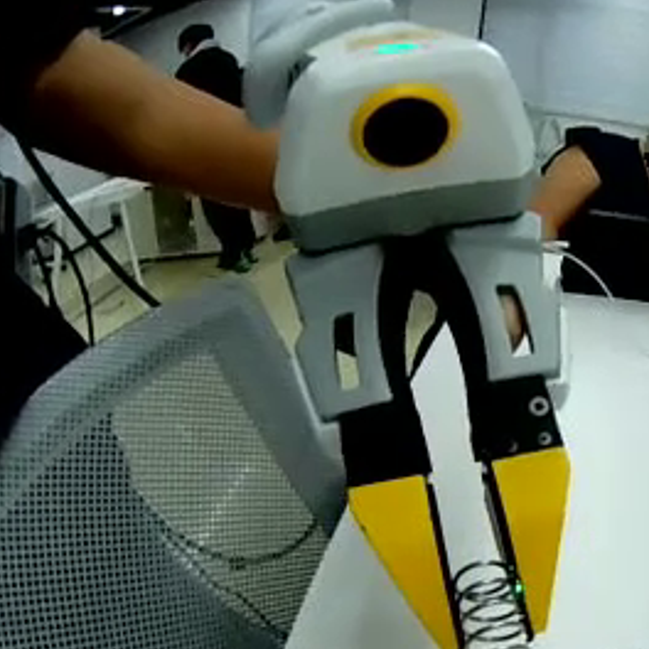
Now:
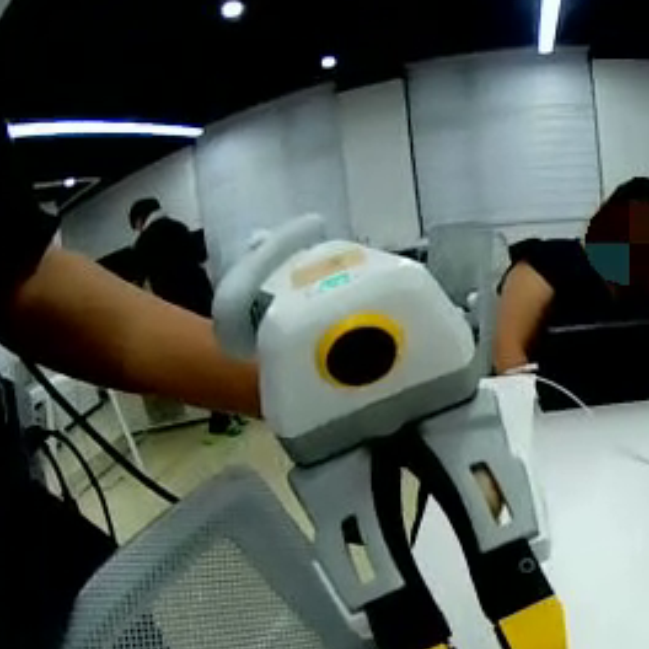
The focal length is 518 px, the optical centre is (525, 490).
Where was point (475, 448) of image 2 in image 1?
[506, 269]
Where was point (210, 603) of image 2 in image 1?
[179, 423]
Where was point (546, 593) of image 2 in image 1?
[554, 443]
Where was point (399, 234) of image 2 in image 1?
hidden
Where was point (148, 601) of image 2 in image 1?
[110, 405]
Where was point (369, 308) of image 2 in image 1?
[428, 81]
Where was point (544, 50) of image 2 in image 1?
out of view
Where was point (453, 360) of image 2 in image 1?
[506, 167]
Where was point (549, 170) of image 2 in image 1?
[618, 72]
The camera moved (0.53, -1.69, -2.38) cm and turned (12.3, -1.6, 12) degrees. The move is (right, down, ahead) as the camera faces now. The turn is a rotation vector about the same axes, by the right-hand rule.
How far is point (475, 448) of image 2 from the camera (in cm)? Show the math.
Same point in image 1: (506, 269)
Lens distortion: too large to triangulate
Depth ≈ 18.1 cm
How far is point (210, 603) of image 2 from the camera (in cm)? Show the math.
Same point in image 1: (179, 423)
Lens distortion: too large to triangulate
Depth ≈ 26.0 cm
